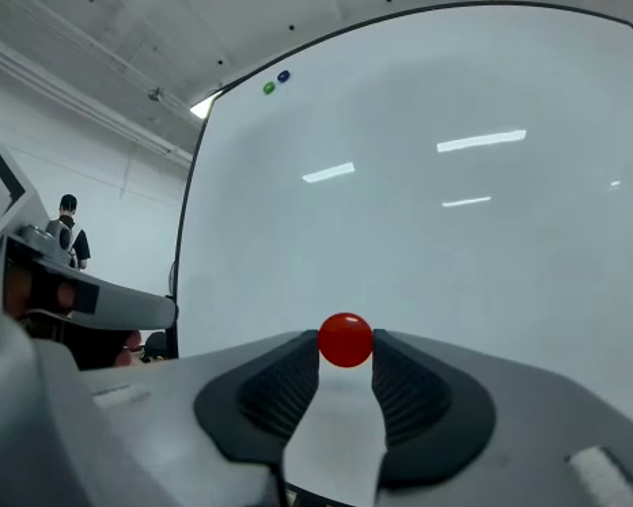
the single round red magnet near x=345, y=340 z-depth: 11cm
camera depth of pixel x=351, y=52: 27cm
pixel x=226, y=341 camera distance: 33cm
foreground pick, pixel x=165, y=303 vs pixel x=249, y=264: Pixel x=165, y=303
range to pixel x=184, y=250: 43cm
pixel x=203, y=70 depth value: 195cm
direct distance the single round red magnet near x=345, y=340–pixel x=239, y=250: 26cm
sensor-to-pixel x=239, y=250 distance: 33cm
